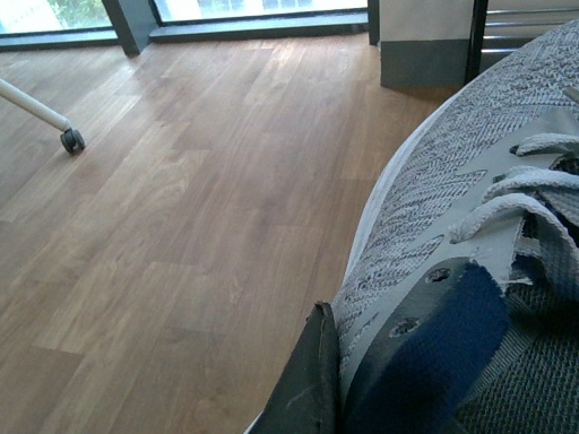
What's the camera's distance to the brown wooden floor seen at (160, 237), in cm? 85.9 cm
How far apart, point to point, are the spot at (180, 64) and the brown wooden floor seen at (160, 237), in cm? 79.6 cm
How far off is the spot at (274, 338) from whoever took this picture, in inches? 25.8 in
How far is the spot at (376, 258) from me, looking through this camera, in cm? 10.8 cm
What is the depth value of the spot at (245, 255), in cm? 78.0 cm
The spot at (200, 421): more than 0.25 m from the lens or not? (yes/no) yes
